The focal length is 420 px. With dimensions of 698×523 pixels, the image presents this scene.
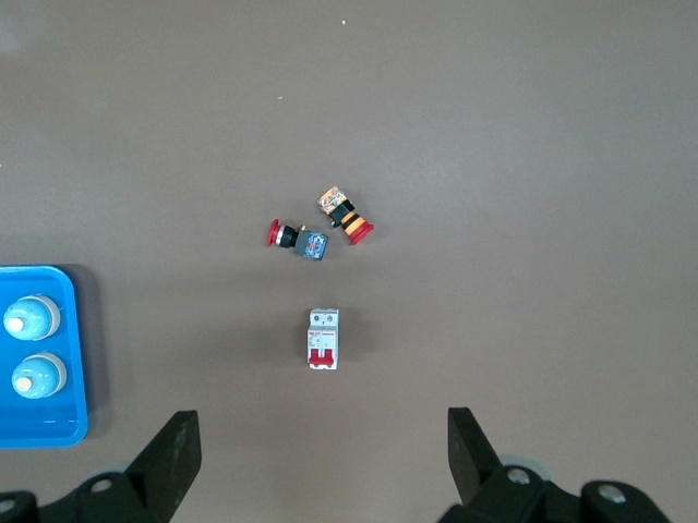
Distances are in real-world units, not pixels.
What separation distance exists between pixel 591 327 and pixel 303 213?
0.432 m

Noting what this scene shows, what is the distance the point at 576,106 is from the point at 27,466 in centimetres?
94.9

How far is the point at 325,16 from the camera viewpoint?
54.7cm

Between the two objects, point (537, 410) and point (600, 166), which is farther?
point (537, 410)

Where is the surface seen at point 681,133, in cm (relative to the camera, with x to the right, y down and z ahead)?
(43.4, -17.1, 55.1)

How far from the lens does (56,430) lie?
2.007 feet

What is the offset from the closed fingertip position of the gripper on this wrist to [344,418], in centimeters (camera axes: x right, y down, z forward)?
(0.0, 16.8, 45.1)

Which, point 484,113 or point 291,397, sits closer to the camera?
point 484,113

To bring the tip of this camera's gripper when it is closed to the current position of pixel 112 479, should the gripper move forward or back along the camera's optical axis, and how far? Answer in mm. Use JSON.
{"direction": "back", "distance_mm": 58}

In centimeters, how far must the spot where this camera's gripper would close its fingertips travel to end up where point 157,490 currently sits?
6.4

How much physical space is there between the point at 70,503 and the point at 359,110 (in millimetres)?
536

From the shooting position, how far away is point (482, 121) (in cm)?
55.7

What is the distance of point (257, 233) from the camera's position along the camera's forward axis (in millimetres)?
586

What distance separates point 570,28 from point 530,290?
345 mm

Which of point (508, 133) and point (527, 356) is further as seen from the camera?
point (527, 356)

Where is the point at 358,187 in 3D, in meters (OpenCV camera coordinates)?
(0.009, -0.102, 0.574)

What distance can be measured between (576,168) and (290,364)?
47.7 centimetres

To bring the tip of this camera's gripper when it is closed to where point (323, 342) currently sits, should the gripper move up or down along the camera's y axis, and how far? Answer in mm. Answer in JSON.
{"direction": "down", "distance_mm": 41}

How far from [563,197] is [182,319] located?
1.824 feet

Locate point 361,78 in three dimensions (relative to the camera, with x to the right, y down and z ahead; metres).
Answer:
(0.013, -0.244, 0.556)

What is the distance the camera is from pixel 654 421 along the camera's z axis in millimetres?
599

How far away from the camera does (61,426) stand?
616 millimetres

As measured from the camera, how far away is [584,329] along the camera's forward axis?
23.09 inches

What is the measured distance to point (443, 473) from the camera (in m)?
0.619

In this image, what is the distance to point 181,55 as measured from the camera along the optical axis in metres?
0.560
